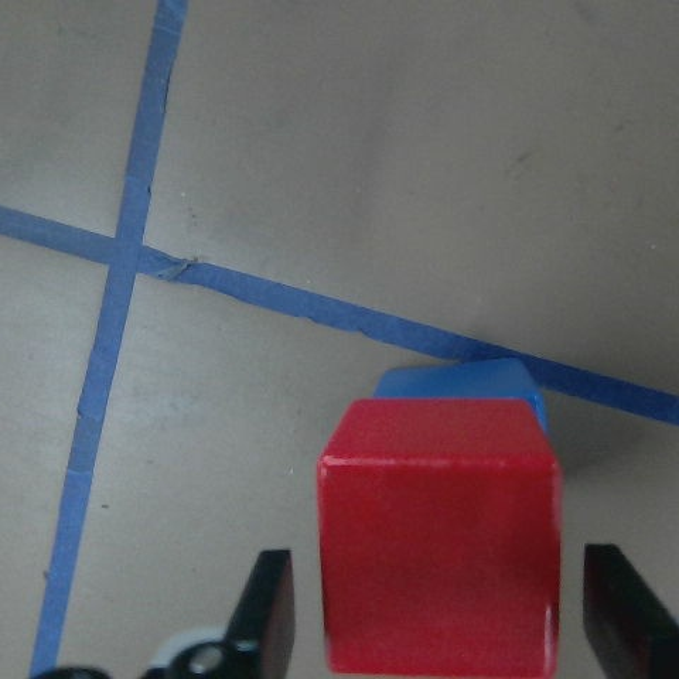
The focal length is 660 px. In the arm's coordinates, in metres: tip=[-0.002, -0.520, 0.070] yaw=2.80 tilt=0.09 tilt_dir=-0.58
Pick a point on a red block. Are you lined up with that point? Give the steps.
Red block: pixel (440, 529)
Going straight down, the gripper lands at: (436, 576)
Error right in the picture ≈ 0.001 m
Error up in the picture ≈ 0.022 m
Picture right, in the arm's axes = (cos(yaw), sin(yaw)) = (cos(2.80), sin(2.80)) = (-0.942, 0.335)
Picture up, in the arm's axes = (-sin(yaw), cos(yaw)) = (-0.335, -0.942)
Move = error right × picture right + error up × picture up = 0.001 × (-0.942, 0.335) + 0.022 × (-0.335, -0.942) = (-0.008, -0.020) m
Goal = tip + move = (-0.002, -0.520) + (-0.008, -0.020) = (-0.010, -0.540) m
Length of the move = √((-0.008)² + (-0.020)²) = 0.022 m
Lined up (within 0.02 m)? 0.022 ≥ 0.02, so no
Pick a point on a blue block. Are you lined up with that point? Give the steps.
Blue block: pixel (464, 385)
Going straight down, the gripper lands at: (436, 576)
Error right in the picture ≈ 0.008 m
Error up in the picture ≈ 0.041 m
Picture right, in the arm's axes = (cos(yaw), sin(yaw)) = (cos(2.80), sin(2.80)) = (-0.942, 0.335)
Picture up, in the arm's axes = (-sin(yaw), cos(yaw)) = (-0.335, -0.942)
Move = error right × picture right + error up × picture up = 0.008 × (-0.942, 0.335) + 0.041 × (-0.335, -0.942) = (-0.021, -0.036) m
Goal = tip + move = (-0.002, -0.520) + (-0.021, -0.036) = (-0.023, -0.556) m
Length of the move = √((-0.021)² + (-0.036)²) = 0.042 m
Lined up (within 0.02 m)? 0.042 ≥ 0.02, so no
